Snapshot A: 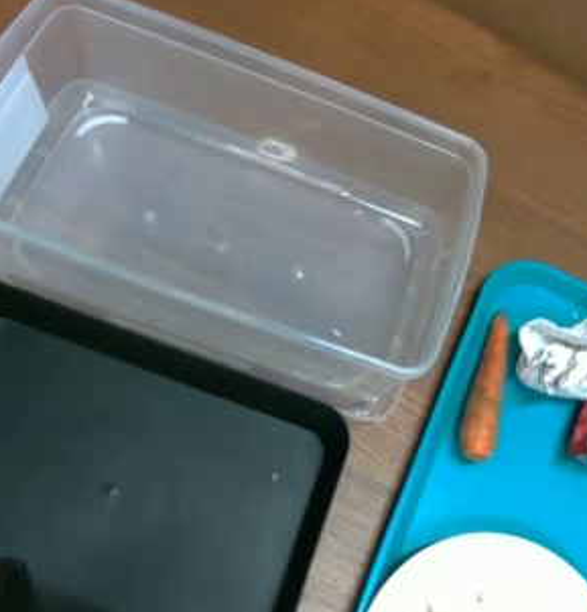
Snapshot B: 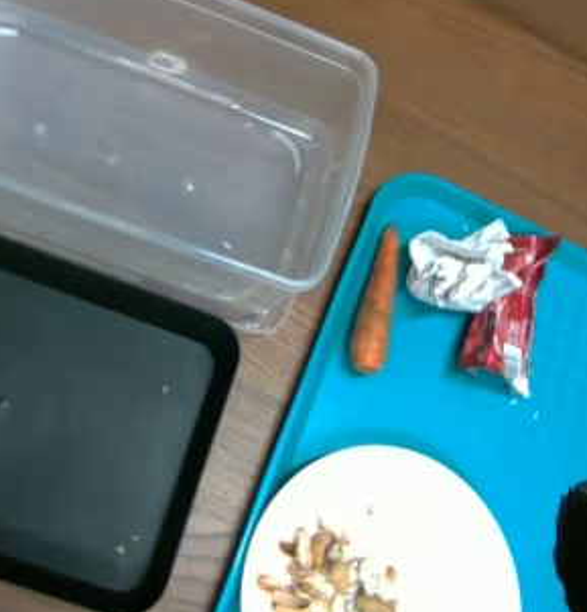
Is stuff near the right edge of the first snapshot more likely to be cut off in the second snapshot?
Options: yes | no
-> no
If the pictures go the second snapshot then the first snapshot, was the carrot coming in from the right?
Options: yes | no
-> no
